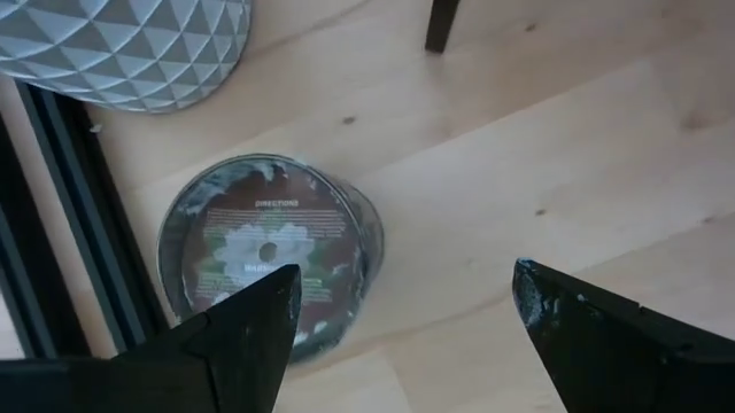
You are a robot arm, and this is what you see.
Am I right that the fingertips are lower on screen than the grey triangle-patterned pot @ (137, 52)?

Yes.

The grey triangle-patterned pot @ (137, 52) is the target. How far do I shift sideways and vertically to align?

About 4.3 inches to the left and 2.6 inches up.

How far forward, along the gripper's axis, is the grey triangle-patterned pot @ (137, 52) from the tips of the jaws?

It's 2.9 inches.

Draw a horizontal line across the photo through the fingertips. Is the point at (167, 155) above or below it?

In the photo, the point at (167, 155) is above the fingertips.

